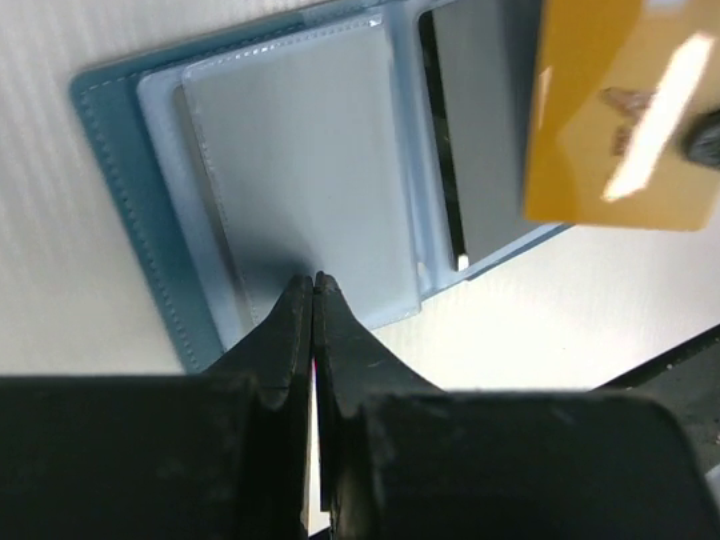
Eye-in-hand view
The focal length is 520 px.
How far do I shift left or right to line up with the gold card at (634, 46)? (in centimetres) 8.6 right
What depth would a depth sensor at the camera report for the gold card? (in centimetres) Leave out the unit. 13.9
